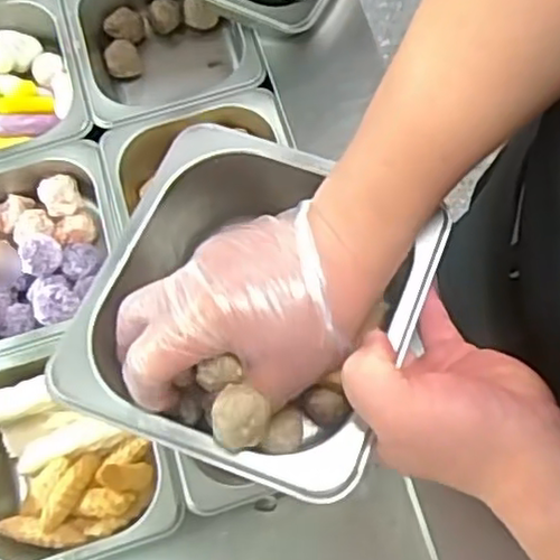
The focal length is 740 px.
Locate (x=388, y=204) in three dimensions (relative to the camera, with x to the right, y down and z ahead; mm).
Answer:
(51, -36, 343)

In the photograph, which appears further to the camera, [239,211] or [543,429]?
[239,211]

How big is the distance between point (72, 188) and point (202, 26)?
0.221 metres

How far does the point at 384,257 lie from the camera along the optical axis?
0.353m

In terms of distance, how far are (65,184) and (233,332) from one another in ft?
1.334

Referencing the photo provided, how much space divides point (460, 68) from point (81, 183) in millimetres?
479

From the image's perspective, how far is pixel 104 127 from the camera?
0.700 m

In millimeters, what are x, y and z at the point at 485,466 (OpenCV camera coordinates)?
(90, 81, 318)

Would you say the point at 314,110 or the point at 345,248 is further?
the point at 314,110

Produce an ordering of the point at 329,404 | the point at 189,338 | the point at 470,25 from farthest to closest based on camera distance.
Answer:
1. the point at 329,404
2. the point at 189,338
3. the point at 470,25

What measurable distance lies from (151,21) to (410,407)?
60.9 cm

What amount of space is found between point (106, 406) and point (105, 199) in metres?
0.357

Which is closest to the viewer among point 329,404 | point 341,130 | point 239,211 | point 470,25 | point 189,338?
point 470,25

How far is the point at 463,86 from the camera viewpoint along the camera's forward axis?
31.7 cm

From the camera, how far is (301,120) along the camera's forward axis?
0.661 metres

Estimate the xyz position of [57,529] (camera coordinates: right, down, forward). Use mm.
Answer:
(-172, 196, 620)

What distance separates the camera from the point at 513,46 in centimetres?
30.5

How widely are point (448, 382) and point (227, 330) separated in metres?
0.102

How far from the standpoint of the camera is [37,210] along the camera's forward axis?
708 mm

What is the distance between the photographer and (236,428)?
1.114ft

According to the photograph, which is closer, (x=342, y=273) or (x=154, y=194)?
(x=342, y=273)

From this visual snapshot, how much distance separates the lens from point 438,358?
0.396 m

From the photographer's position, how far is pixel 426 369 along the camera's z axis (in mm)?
394
